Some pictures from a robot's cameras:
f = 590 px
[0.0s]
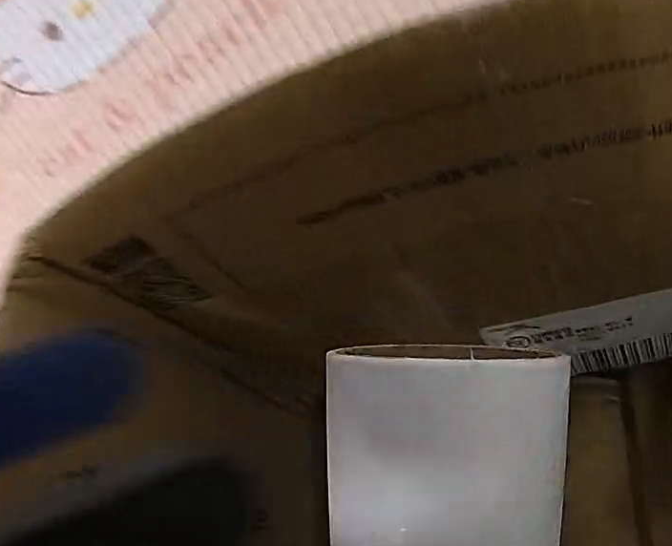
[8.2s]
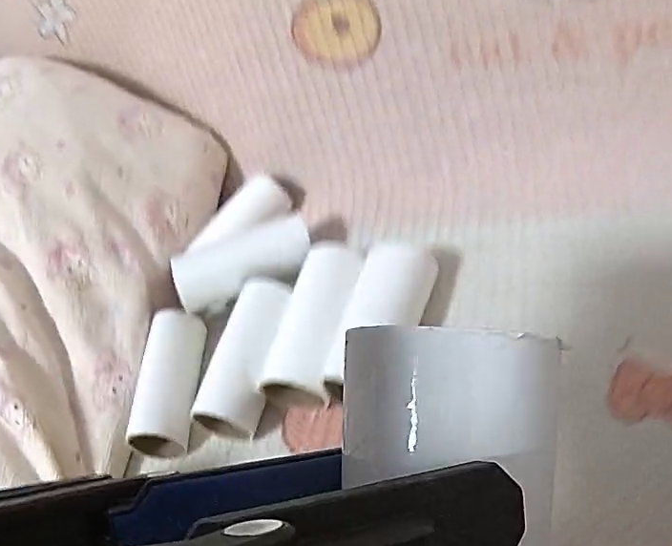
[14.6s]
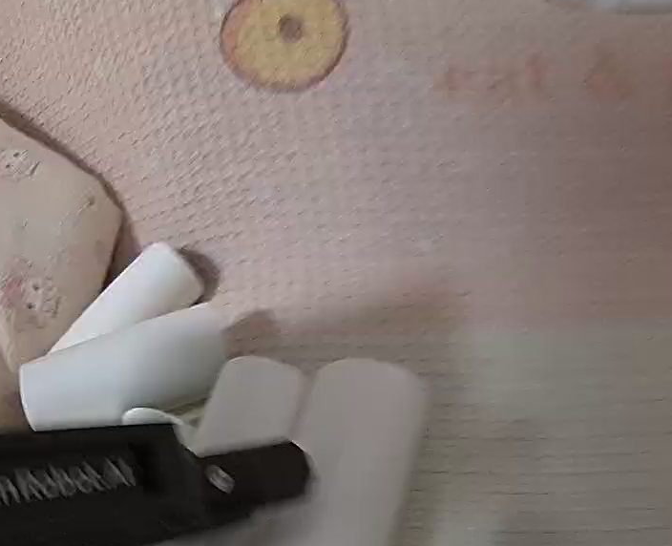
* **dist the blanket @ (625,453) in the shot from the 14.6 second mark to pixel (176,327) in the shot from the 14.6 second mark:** 21 centimeters
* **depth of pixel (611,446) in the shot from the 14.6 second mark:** 20 centimeters
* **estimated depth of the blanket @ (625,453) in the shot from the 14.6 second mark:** 20 centimeters
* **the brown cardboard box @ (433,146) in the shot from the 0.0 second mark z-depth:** 11 centimeters
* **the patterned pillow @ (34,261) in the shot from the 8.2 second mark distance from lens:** 42 centimeters
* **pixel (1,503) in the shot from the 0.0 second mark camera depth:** 11 centimeters
